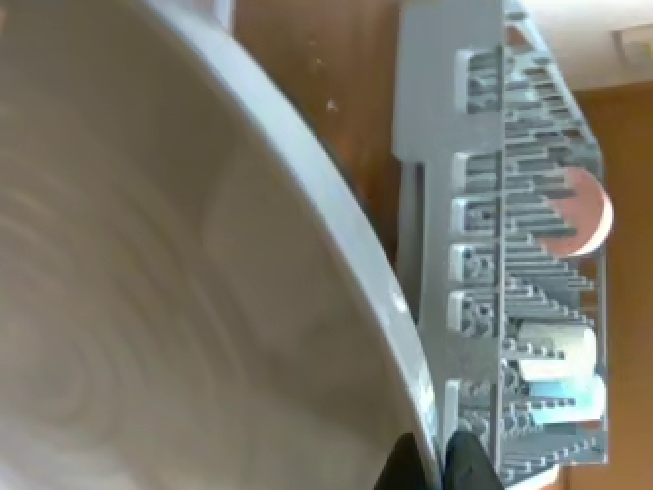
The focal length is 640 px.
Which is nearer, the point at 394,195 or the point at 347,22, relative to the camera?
the point at 347,22

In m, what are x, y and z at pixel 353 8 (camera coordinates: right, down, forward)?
(0.023, -0.191, 0.519)

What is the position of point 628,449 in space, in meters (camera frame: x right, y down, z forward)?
(0.520, 0.356, 1.034)

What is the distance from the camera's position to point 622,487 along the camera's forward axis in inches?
40.64

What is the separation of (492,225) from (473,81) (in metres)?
0.13

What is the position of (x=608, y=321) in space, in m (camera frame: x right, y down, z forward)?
(0.500, 0.137, 1.070)

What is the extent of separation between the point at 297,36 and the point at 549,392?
1.829 ft

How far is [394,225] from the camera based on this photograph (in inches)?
22.04

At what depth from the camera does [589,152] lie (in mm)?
918

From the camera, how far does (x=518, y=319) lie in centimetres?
77.9

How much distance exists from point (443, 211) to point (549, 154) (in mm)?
410

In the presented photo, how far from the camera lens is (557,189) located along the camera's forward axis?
31.47 inches

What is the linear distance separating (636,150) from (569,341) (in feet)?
1.66

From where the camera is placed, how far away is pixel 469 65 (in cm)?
54.8

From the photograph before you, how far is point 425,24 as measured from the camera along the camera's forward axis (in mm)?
570

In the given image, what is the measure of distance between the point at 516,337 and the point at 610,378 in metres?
0.41

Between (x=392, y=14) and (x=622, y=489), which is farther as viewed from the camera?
(x=622, y=489)

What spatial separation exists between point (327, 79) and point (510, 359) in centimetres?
41.7

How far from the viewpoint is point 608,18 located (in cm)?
88.0

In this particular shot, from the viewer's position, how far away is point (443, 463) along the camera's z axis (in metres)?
0.08

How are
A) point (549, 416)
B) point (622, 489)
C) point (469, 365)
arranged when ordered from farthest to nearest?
point (622, 489) → point (549, 416) → point (469, 365)

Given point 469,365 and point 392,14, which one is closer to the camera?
point 469,365

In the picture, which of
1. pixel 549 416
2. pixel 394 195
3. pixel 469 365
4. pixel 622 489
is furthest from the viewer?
pixel 622 489
